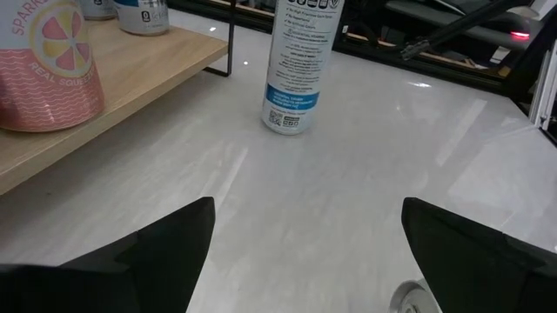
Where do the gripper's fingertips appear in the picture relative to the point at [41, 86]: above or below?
below
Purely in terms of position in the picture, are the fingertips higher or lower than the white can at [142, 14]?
lower
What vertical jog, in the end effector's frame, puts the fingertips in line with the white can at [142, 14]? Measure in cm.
up: 10.1
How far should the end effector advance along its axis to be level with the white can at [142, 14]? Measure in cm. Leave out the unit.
24.8
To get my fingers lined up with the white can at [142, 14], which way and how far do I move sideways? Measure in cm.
left: 16.4
